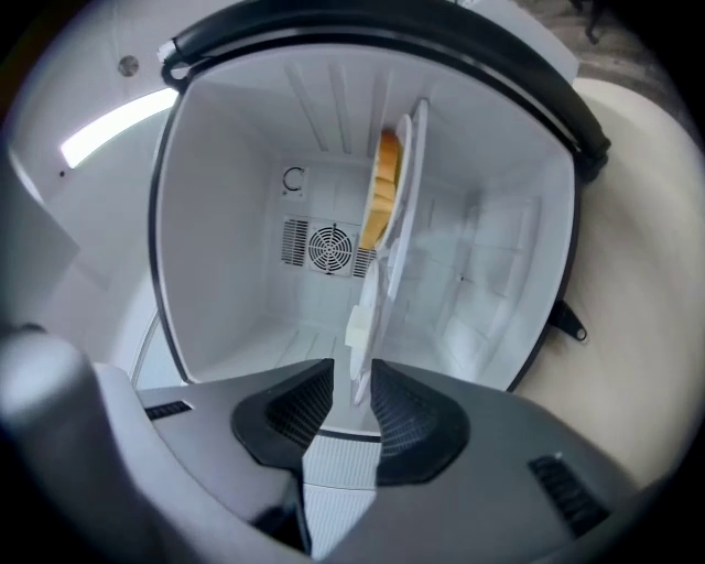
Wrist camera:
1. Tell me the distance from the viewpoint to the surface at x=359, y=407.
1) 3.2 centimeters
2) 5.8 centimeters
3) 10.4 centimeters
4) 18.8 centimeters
4) 18.8 centimeters
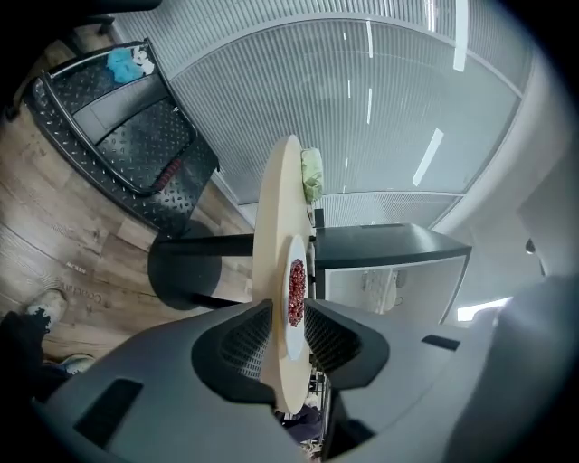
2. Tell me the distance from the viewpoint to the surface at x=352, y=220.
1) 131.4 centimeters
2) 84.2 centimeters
1) 131.4 centimeters
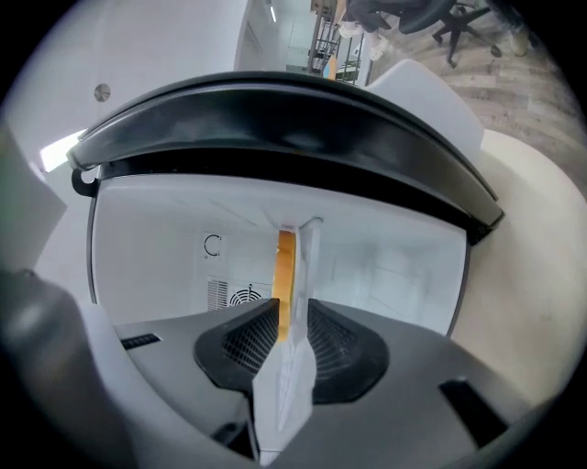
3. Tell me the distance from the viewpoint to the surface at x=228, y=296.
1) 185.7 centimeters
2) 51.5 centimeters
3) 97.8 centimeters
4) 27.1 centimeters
4) 27.1 centimeters
